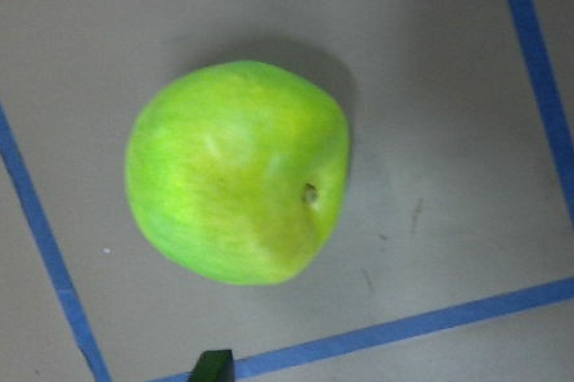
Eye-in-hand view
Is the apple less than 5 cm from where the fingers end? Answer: No
